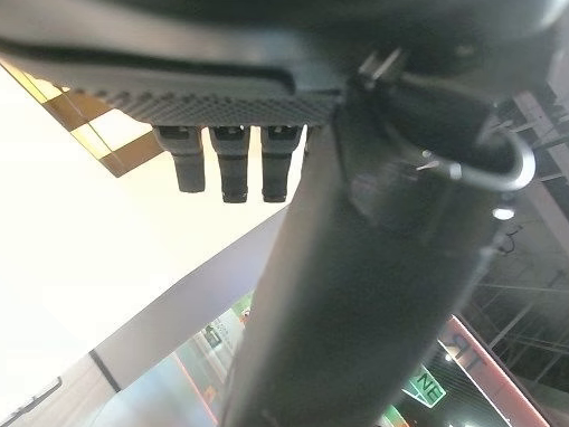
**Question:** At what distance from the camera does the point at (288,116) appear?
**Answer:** Depth: 6.8 cm.

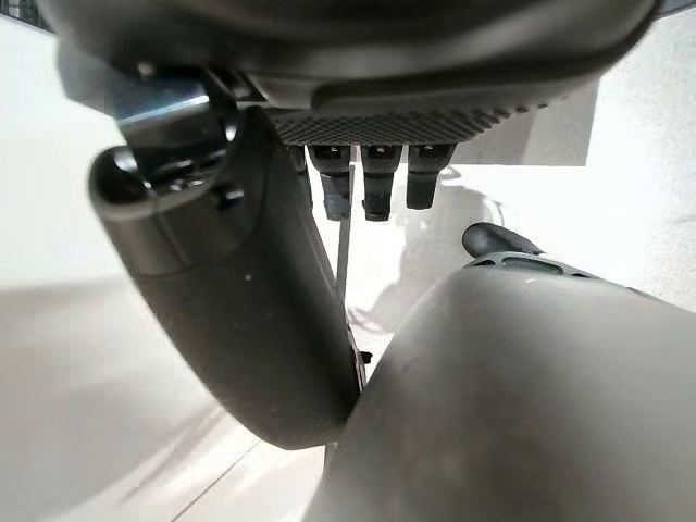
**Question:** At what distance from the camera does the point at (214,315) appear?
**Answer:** Depth: 5.7 cm.

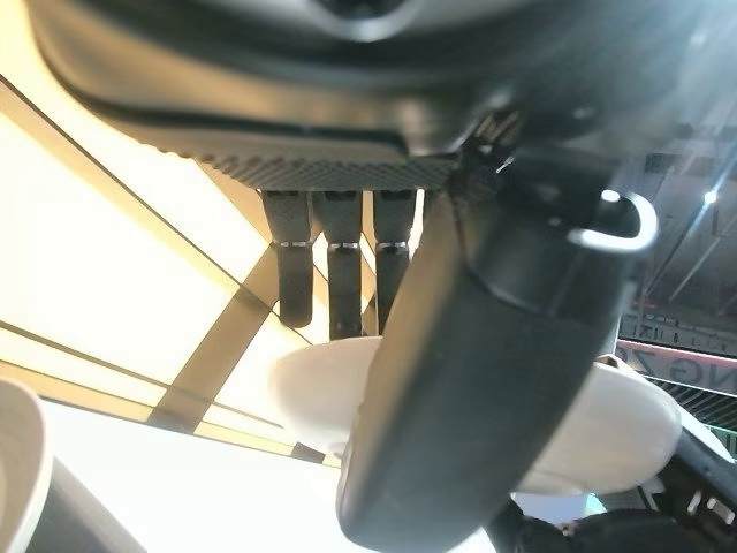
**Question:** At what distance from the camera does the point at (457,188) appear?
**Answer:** Depth: 6.3 cm.

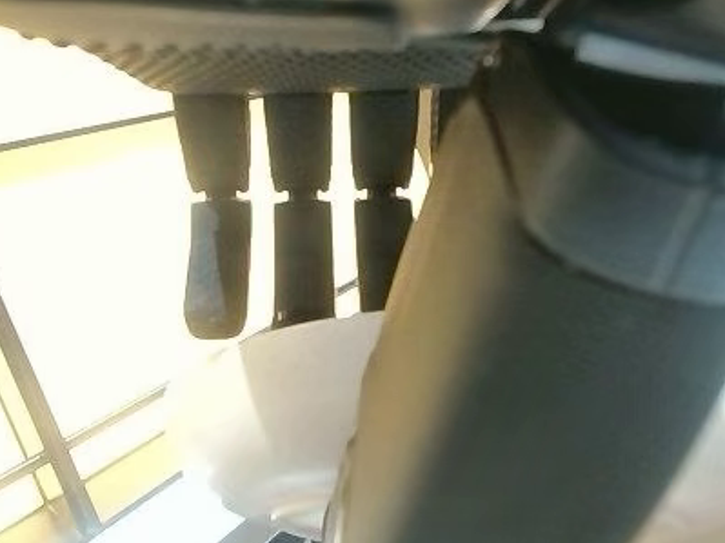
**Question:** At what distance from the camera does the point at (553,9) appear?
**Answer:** Depth: 5.4 cm.

